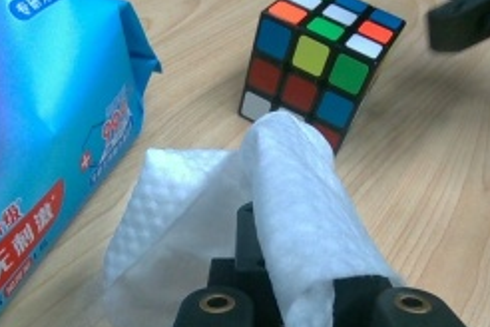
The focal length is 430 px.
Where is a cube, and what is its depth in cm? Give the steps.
Position in the image: (327, 36)
Edges: (255, 37), (368, 87)
Span in pixels = √((368 − 255)² + (87 − 37)²) = 124 px
True span ≈ 5.5 cm
Distance from the camera = focal length × true span / span in pixels = 430 × 5.5 / 124 = 19.1 cm
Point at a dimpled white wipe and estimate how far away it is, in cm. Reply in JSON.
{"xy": [198, 184], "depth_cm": 12.0}
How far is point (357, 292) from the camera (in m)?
0.078
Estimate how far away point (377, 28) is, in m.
0.198
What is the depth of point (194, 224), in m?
0.118
